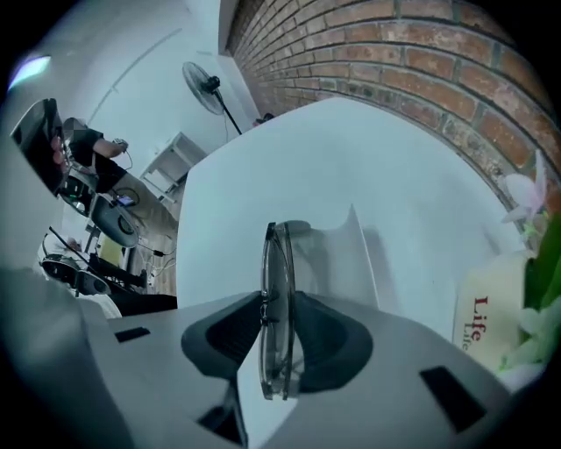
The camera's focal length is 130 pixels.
the white table located at (263, 158) observed depth	290mm.
pixel (272, 210) observed depth	234mm.
pixel (207, 178) observed depth	331mm.
pixel (195, 170) observed depth	374mm.
pixel (228, 279) observed depth	210mm.
pixel (169, 250) observed depth	1529mm.
d(the white table located at (263, 158), pixel (180, 188))	2533mm.
pixel (228, 279) ↔ pixel (169, 250) distance	1990mm.
